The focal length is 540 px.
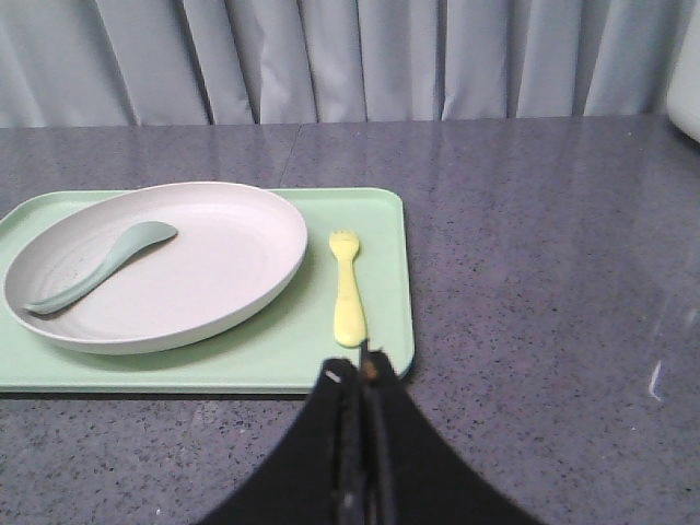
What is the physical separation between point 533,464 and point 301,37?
59.9 cm

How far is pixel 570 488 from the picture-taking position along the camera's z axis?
0.274 meters

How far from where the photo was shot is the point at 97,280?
1.405 feet

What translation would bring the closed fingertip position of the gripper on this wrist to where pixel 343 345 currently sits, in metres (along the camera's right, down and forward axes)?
(-0.005, 0.032, 0.247)

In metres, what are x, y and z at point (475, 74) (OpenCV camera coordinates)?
(0.171, -0.233, 0.720)

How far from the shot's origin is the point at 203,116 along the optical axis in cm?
76.7

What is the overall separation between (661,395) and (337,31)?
0.560 meters

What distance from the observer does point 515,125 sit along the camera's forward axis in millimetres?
717

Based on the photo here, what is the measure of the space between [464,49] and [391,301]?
439 mm

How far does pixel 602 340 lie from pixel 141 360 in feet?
1.010

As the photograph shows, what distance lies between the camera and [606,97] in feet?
2.376

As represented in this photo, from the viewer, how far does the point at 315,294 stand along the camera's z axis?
0.415 metres

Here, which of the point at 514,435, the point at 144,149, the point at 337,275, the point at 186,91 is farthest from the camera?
the point at 186,91

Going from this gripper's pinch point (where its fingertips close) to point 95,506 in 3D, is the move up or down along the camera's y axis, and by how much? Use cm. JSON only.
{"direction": "down", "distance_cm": 9.9}

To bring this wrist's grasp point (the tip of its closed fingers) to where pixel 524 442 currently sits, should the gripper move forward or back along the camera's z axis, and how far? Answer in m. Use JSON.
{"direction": "forward", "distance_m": 0.181}

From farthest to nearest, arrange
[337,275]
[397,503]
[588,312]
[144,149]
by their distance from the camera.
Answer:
[144,149] > [337,275] > [588,312] > [397,503]

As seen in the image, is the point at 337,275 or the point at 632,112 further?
the point at 632,112

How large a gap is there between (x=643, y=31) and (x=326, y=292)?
0.555m

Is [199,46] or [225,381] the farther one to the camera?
[199,46]

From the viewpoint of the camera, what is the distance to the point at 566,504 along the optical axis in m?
0.266

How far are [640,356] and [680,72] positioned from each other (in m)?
0.427

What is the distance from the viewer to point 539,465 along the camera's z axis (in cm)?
28.6

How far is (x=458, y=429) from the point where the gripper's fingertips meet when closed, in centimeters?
21.2

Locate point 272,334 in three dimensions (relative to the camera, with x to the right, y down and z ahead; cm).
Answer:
(-5.2, 5.9, 37.8)

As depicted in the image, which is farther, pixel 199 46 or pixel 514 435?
pixel 199 46

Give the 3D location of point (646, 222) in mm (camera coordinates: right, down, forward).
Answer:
(270, -25, 489)

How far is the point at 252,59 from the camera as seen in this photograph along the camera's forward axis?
0.732 m
